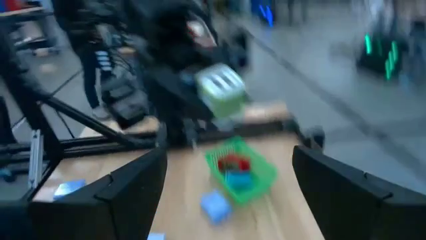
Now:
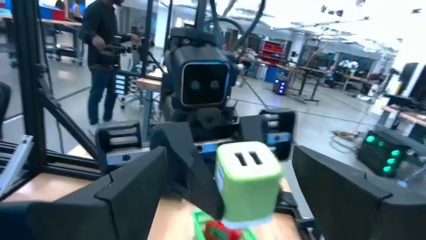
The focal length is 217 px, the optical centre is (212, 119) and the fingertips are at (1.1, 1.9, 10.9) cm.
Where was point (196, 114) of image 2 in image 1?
[169, 54]
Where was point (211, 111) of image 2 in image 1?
[180, 48]
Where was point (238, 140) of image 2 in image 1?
[207, 64]
